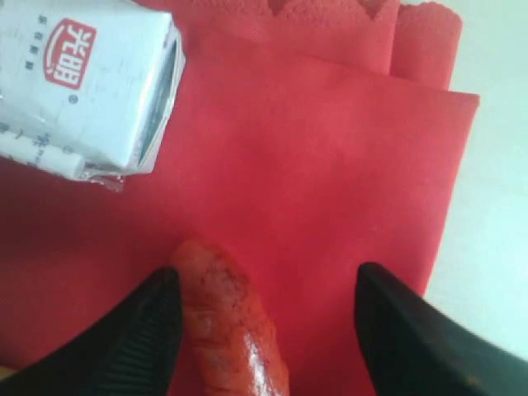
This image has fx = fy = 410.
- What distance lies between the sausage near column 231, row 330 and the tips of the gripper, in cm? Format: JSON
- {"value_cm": 2.0}
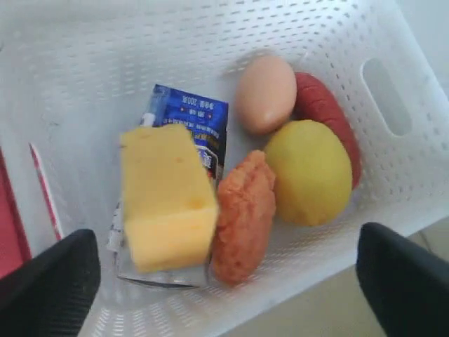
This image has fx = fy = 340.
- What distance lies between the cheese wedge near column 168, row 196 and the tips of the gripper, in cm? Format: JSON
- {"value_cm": 3.1}
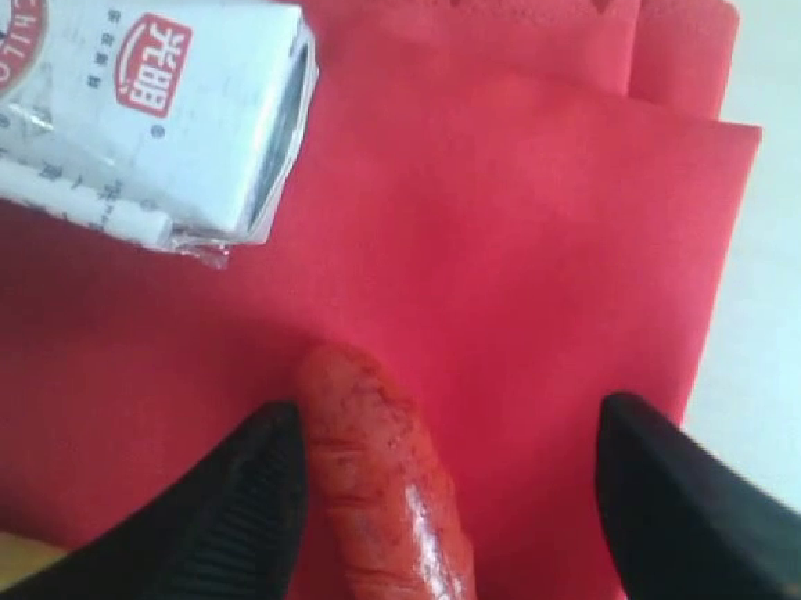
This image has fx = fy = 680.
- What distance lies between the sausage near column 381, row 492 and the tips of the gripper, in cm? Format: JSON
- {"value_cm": 3.1}
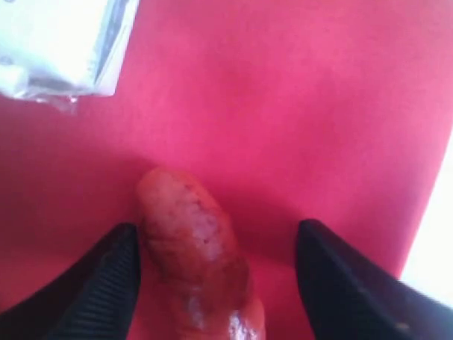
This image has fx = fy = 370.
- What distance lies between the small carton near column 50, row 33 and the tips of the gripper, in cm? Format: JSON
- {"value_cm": 8.0}
